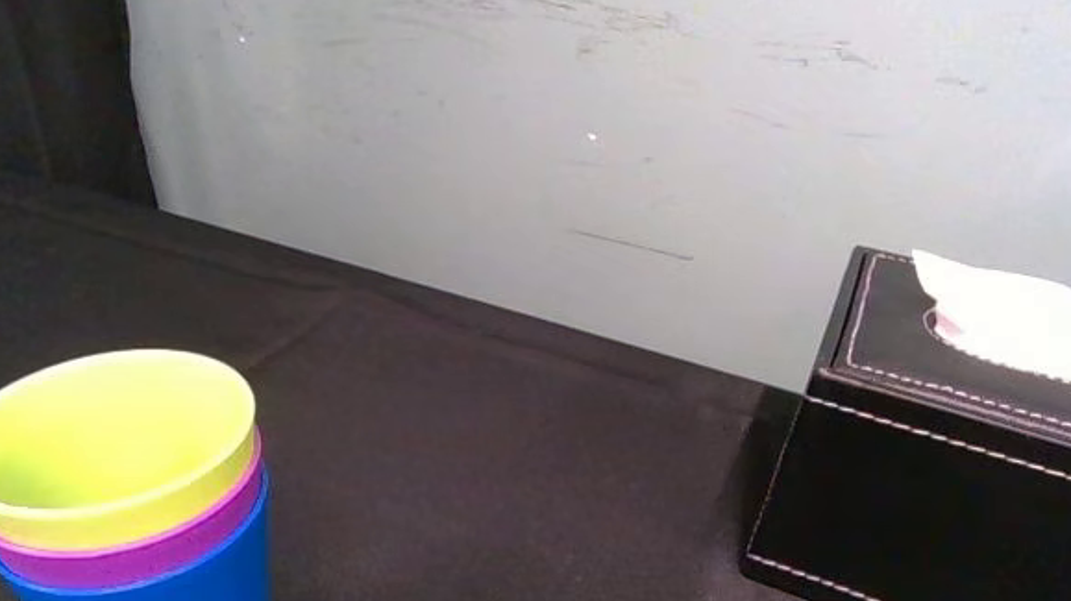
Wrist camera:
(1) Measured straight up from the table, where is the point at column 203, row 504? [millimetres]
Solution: 97mm.
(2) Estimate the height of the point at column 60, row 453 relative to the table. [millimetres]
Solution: 86mm.
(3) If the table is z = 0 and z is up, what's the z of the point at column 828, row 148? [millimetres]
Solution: 71mm.
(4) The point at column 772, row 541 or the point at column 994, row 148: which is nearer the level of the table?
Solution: The point at column 772, row 541.
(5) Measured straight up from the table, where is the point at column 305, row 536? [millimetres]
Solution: 0mm.
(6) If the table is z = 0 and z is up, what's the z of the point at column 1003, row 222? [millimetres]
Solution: 44mm.
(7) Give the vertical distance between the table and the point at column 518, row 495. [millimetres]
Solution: 0mm.
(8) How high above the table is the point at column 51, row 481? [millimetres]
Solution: 81mm.
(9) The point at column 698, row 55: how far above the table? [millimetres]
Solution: 119mm.
